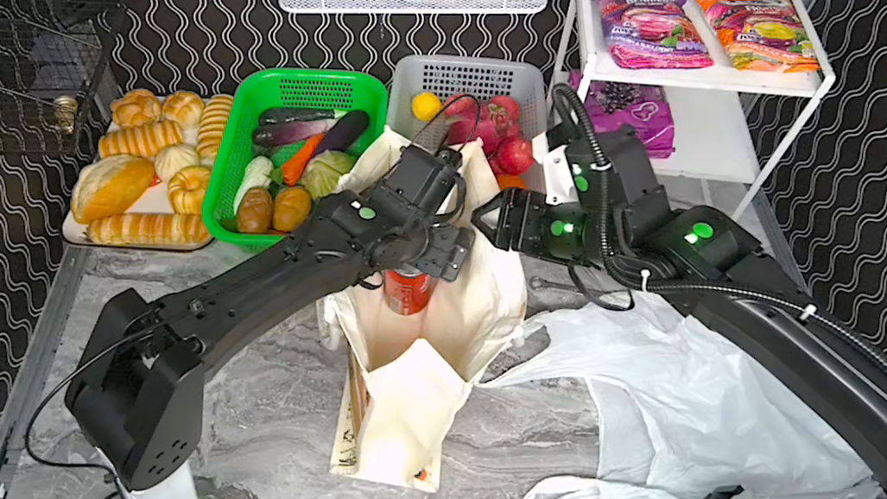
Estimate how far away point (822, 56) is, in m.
0.798
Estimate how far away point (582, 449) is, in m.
0.848
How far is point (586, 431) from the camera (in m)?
0.862
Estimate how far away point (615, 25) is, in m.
0.824
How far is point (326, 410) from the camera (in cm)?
87.8
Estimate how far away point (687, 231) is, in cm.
52.6
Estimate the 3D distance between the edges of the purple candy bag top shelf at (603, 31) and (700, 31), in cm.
12.0
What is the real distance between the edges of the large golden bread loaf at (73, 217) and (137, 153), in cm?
14.6
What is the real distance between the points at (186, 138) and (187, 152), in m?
0.070
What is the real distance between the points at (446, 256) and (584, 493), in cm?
35.1
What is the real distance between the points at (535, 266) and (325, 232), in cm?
52.9
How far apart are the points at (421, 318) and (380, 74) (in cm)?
46.6
